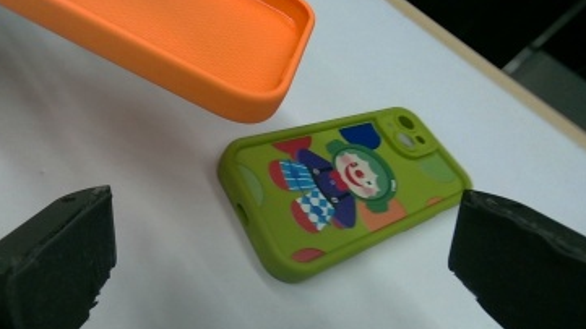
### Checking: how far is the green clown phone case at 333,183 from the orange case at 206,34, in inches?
The distance is about 3.8in.

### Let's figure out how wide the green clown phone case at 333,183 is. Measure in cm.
Just about 7.3cm.

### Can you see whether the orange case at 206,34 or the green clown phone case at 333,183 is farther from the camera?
Farther: the green clown phone case

